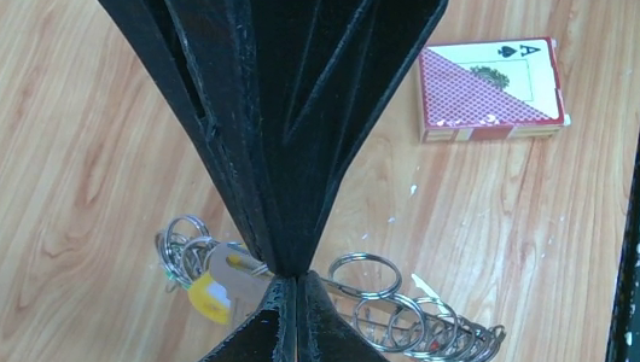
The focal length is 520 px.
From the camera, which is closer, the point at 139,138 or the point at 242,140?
the point at 242,140

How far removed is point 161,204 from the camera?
0.365m

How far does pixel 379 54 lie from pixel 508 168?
0.861ft

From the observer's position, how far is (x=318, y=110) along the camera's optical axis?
0.115 metres

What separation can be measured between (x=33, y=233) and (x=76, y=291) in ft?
0.184

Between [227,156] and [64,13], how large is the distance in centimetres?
38.7

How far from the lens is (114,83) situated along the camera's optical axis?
0.399m

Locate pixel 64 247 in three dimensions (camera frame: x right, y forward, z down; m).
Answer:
(-0.180, 0.358, 0.047)

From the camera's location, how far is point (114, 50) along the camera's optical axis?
40.9cm

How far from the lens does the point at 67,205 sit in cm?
36.8

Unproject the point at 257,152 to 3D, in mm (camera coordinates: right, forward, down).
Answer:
(-13, 105, -6)

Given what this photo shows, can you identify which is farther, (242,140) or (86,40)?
(86,40)

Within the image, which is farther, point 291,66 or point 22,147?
point 22,147

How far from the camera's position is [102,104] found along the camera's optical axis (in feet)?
1.293

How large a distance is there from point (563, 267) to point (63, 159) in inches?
14.00

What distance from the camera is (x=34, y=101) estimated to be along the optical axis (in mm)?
399

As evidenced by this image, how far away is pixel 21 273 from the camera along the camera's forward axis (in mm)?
353
